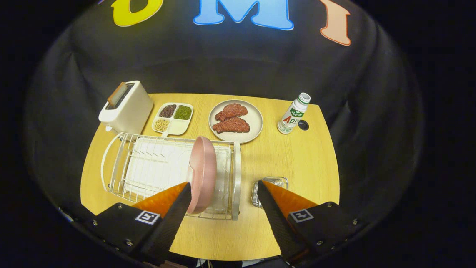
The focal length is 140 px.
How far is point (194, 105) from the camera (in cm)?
57.3
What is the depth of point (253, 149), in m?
0.45
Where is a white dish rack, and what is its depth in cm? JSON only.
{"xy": [150, 169], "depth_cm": 39.2}
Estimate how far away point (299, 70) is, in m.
0.46
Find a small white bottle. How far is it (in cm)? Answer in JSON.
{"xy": [293, 116], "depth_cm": 39.2}
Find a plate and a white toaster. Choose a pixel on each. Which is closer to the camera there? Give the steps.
Plate: pixel (252, 118), depth: about 52.2 cm
White toaster: pixel (124, 116), depth: about 37.1 cm
Comparison: 37.1 < 52.2
Closer to the camera: white toaster
